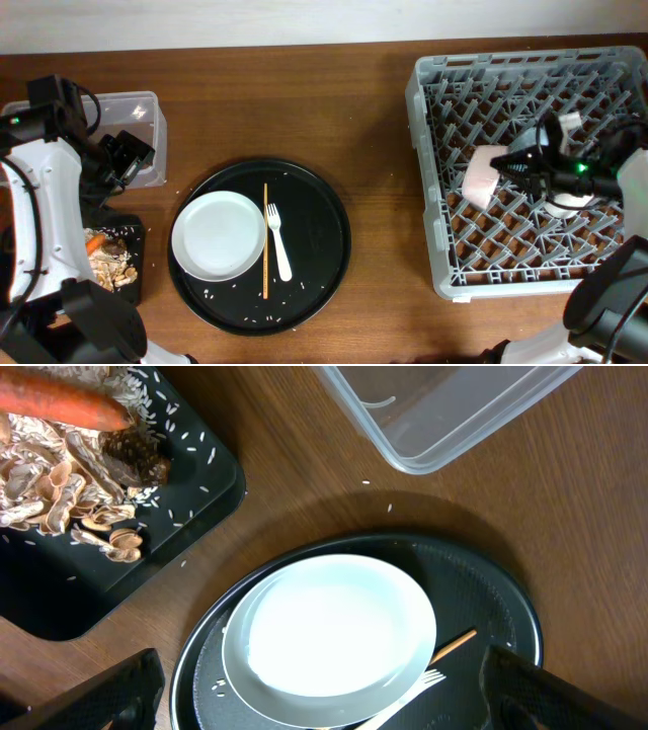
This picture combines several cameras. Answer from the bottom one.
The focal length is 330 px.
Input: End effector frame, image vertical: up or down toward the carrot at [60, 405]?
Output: Head up to aim at the carrot at [60, 405].
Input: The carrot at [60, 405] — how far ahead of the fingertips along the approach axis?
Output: Close to 0.126 meters.
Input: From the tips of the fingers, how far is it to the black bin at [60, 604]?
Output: The fingertips are 0.255 meters from the black bin at [60, 604].
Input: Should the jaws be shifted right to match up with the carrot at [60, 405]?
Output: No
